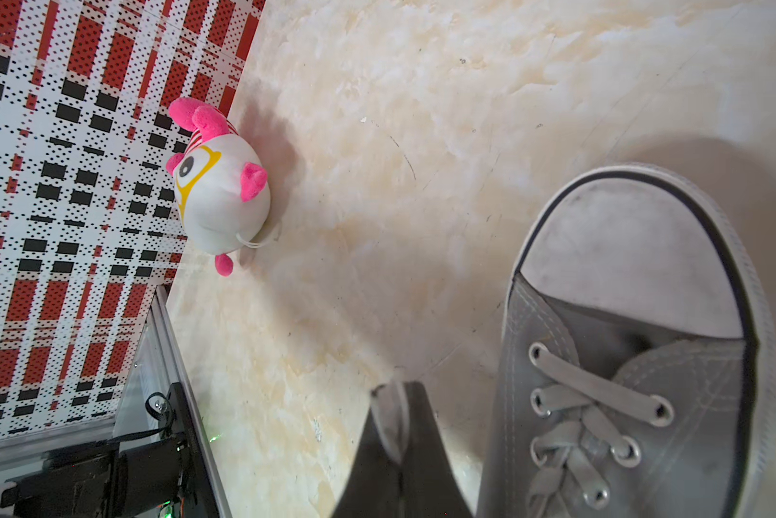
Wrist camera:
Q: Measuring the gap starting at the pink-striped plush toy and ending at the gripper, which direction would the ruler point, from the camera's view, right or left?
A: right
Q: Reading the objects left to right like words in a sentence, does the pink-striped plush toy come after or before the grey canvas shoe?
A: before
